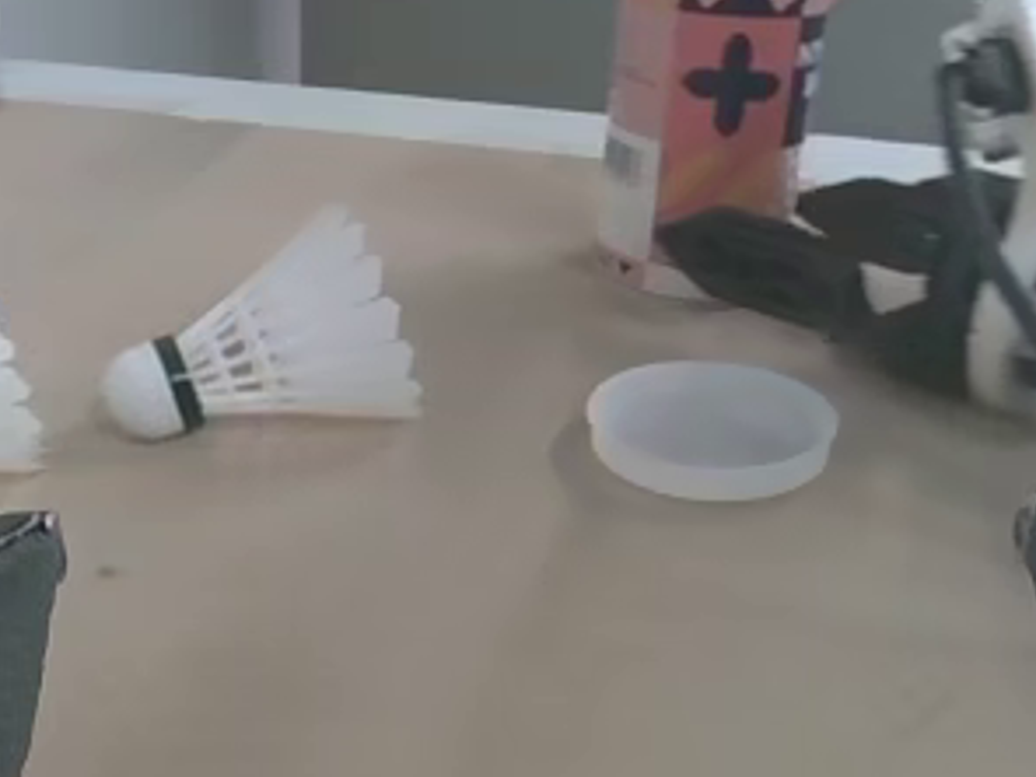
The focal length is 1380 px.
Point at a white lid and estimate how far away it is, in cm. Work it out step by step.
Location: (684, 428)
Opposite edges: (593, 430), (834, 430)
Size in pixels = 834 - 593 = 241 px
Real size ~ 6.5 cm
Distance = focal length * real size / size in pixels = 1380 * 6.5 / 241 = 37.2 cm
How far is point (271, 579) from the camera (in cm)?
30.2
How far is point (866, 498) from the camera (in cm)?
34.4
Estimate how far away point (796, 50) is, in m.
0.428
